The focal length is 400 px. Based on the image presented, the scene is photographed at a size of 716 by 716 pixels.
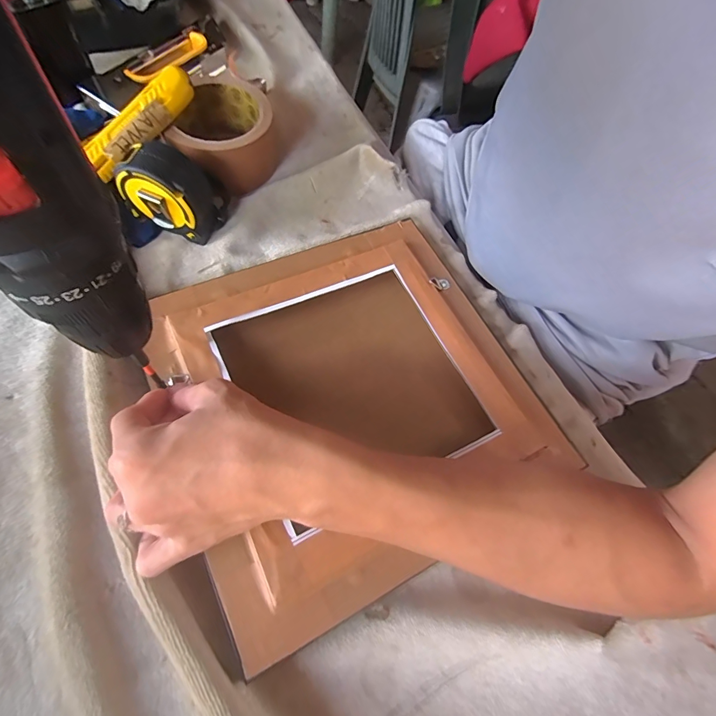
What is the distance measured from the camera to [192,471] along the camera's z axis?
188 millimetres

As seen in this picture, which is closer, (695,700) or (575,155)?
(575,155)

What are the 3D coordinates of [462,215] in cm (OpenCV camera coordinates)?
(10.3, -14.0, 39.4)

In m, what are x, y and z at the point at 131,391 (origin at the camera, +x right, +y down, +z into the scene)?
(-0.148, 0.022, 0.263)

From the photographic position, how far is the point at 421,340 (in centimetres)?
31.2

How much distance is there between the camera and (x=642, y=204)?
181 mm

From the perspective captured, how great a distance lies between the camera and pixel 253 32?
466 millimetres

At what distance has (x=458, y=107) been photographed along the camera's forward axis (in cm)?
105.4

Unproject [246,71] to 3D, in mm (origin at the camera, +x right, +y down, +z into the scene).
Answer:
(-125, -320, 447)

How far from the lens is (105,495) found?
232mm

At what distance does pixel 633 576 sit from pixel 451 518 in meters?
0.09

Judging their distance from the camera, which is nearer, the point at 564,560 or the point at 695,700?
the point at 564,560

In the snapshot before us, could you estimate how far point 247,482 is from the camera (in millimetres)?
190

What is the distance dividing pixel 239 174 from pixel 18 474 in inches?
10.89

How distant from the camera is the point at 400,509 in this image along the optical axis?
0.20 meters

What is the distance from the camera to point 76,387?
27.4 centimetres

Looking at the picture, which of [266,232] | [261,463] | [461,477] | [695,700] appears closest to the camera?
[261,463]

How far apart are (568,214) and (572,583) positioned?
0.637ft

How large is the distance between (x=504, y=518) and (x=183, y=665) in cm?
17.5

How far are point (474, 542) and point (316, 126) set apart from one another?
416 millimetres

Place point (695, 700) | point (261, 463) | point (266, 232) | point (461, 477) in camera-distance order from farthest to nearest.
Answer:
point (266, 232) > point (695, 700) > point (461, 477) > point (261, 463)

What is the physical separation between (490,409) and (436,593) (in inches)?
4.85
